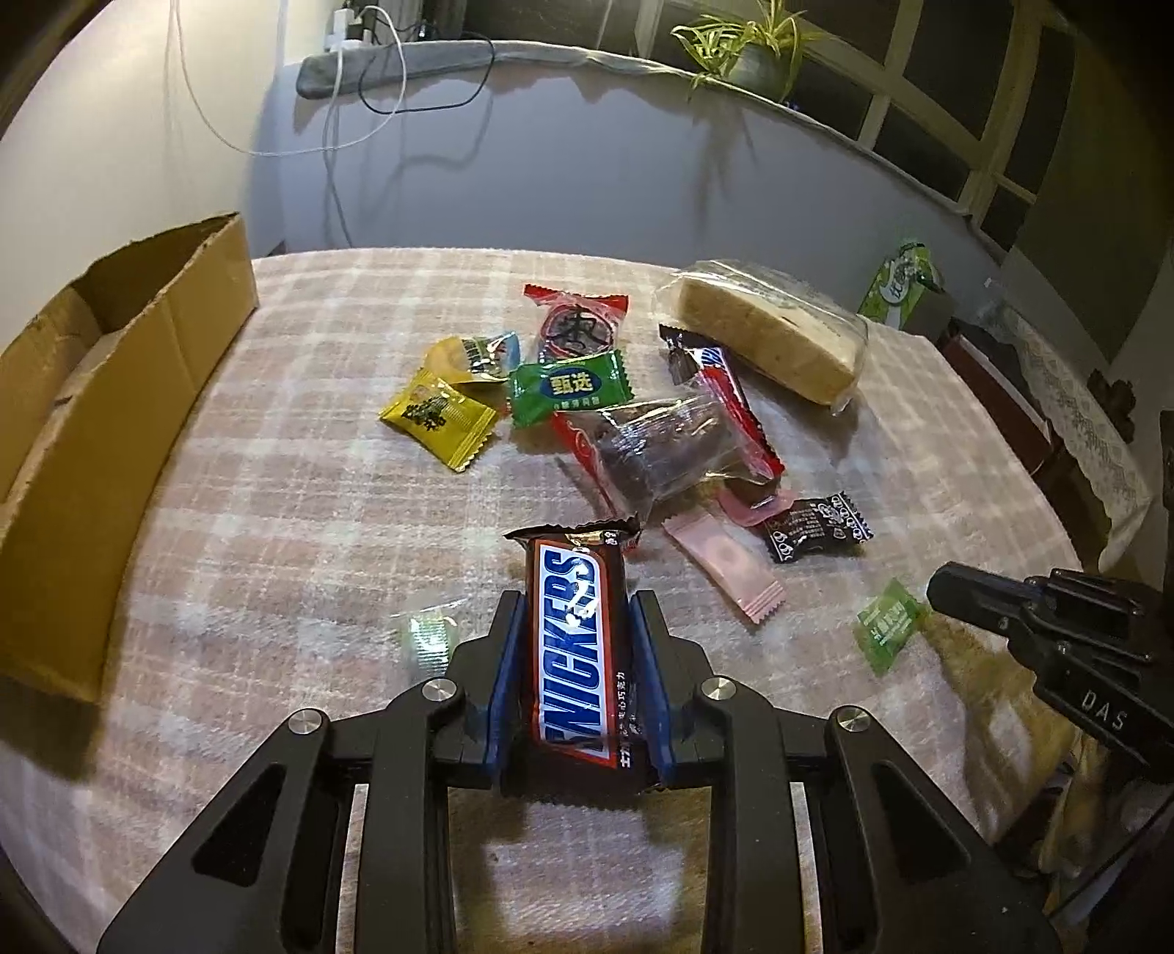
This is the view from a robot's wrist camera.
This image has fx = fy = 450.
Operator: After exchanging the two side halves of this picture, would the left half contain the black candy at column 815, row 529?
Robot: yes
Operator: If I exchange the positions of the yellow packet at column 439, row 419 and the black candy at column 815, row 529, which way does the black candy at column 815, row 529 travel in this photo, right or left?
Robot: left
